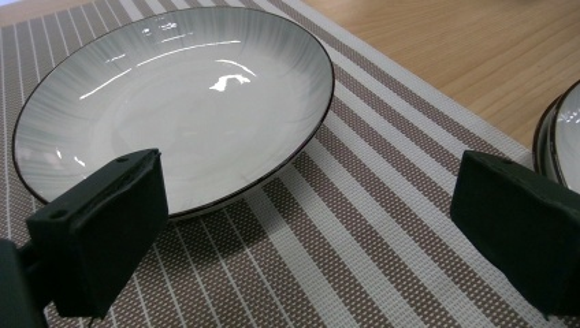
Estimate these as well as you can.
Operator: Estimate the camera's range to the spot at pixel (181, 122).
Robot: about 19.3 cm
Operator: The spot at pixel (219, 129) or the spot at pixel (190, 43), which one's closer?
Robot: the spot at pixel (219, 129)
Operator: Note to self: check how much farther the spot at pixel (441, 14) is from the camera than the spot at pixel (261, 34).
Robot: about 4.2 cm
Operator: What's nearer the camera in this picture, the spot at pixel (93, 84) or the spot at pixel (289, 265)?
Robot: the spot at pixel (289, 265)
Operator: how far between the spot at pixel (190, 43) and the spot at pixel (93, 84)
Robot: about 7.4 cm
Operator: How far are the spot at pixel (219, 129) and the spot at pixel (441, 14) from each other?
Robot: about 22.1 cm
